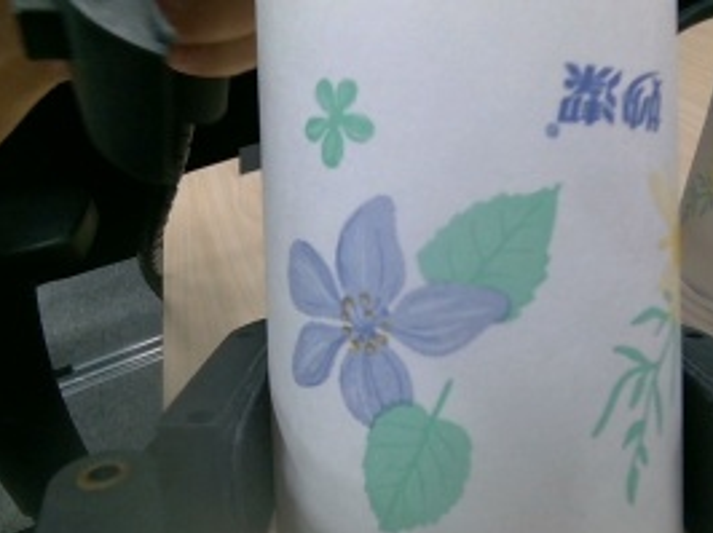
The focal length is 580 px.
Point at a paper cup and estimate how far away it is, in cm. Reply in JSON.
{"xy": [470, 121], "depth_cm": 5.0}
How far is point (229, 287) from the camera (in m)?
0.338
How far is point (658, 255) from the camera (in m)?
0.056
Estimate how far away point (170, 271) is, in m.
0.362
